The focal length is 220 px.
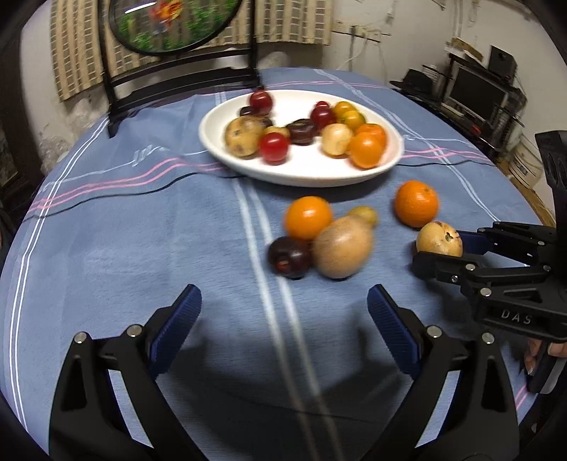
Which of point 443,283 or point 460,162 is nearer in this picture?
point 443,283

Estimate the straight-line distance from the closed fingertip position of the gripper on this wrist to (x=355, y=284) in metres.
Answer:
0.054

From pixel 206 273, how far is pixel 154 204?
0.099 m

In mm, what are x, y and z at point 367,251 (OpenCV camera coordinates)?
(52, 17, 129)

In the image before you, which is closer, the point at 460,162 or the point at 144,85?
the point at 460,162

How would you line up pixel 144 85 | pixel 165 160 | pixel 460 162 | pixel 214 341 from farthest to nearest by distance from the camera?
pixel 144 85 → pixel 460 162 → pixel 165 160 → pixel 214 341

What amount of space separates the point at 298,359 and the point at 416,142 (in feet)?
1.125

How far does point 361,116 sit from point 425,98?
3.418 ft

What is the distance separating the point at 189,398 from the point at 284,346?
0.226 ft

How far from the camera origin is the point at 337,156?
24.0 cm

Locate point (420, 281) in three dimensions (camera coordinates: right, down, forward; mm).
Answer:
(109, 45, 144)

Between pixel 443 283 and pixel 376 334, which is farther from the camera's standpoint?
pixel 443 283

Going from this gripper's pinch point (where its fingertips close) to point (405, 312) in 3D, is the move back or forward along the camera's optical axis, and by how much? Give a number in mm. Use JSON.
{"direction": "back", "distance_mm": 50}

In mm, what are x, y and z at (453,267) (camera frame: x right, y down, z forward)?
(112, 28, 110)

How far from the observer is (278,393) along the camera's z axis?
97mm

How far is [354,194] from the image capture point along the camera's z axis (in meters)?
0.208

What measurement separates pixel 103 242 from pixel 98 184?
0.110 m

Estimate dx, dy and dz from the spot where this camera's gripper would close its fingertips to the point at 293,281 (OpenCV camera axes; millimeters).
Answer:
(7, 4, 14)

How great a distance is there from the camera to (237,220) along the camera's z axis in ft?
0.582

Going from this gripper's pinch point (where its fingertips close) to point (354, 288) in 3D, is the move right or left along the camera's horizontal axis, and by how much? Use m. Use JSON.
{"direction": "right", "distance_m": 0.050}

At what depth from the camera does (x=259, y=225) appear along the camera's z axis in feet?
0.574

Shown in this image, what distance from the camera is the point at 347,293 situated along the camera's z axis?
141 mm

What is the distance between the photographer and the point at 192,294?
102 millimetres

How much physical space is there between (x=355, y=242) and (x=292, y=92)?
31.1 centimetres

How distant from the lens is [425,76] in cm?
84.0

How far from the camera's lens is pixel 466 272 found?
9.8 centimetres

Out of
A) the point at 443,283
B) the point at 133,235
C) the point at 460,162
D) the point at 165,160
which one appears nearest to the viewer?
the point at 443,283
